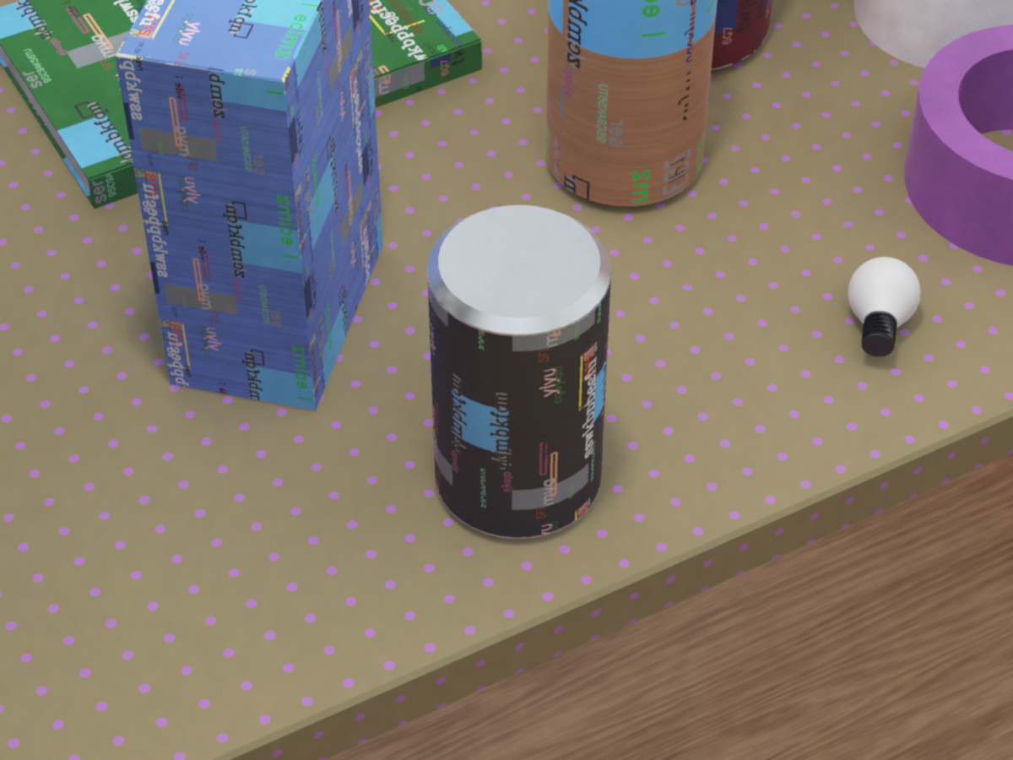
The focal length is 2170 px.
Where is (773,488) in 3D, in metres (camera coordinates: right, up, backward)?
(0.106, -0.043, -0.862)

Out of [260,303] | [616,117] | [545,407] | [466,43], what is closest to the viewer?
[545,407]

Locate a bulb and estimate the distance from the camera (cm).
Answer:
(883,301), 89.9 cm

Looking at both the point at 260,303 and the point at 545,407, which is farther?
the point at 260,303

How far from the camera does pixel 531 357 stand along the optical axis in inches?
30.11

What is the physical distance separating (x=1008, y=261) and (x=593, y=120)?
0.192m

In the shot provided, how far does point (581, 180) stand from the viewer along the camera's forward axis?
963 millimetres

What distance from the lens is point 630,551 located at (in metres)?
0.840

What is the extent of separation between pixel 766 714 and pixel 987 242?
75.2cm

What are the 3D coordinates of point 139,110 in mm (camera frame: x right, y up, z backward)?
(-134, 98, -789)

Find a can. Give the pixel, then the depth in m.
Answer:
[518, 368], 0.769 m

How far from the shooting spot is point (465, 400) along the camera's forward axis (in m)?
0.791

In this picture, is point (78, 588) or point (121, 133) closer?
point (78, 588)

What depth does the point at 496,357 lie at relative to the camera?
766 mm

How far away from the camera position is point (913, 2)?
101.8 centimetres

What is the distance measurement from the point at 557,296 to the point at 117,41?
357 mm

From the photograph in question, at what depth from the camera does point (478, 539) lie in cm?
84.5

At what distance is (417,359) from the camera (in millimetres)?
910

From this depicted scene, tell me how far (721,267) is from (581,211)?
0.230 ft
